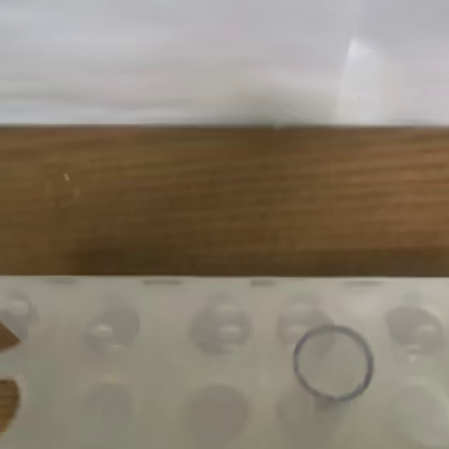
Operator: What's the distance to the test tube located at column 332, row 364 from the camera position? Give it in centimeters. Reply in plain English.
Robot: The test tube located at column 332, row 364 lies at roughly 15.8cm from the camera.
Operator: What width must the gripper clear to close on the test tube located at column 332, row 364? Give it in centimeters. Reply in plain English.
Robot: The test tube located at column 332, row 364 measures 1.9cm across.
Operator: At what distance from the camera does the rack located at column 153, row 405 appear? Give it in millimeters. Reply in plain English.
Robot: Looking through the camera, the rack located at column 153, row 405 is about 155mm away.
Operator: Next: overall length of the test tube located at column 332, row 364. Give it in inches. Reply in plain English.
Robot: Judging from the image, the test tube located at column 332, row 364 is about 1.3in long.
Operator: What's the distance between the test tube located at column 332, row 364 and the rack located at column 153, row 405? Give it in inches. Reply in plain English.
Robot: The straight-line distance between the test tube located at column 332, row 364 and the rack located at column 153, row 405 is 2.0in.
